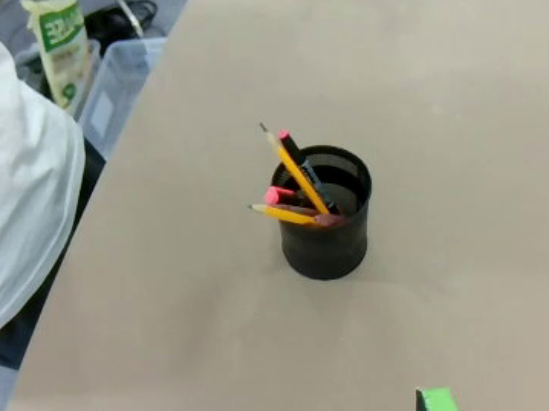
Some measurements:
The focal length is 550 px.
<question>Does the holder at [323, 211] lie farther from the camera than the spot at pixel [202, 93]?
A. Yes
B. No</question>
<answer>B</answer>
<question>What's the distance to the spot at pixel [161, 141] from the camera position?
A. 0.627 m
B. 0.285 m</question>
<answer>A</answer>
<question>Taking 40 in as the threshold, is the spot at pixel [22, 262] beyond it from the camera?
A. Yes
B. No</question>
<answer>B</answer>
